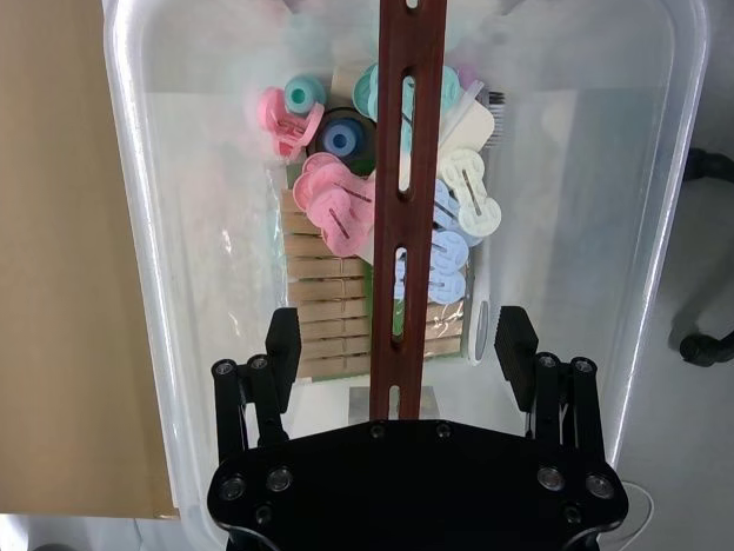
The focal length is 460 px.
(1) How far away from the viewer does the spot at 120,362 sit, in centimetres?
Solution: Roughly 41.0 centimetres.
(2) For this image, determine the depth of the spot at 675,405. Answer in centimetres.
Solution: Roughly 108.0 centimetres from the viewpoint.
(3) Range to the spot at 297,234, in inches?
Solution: It's 11.4 inches away.
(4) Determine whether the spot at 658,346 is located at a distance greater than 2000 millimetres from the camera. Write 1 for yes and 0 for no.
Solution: 0
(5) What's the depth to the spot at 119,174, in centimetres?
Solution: It's about 35.4 centimetres away.
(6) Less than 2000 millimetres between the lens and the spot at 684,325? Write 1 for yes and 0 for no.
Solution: 1
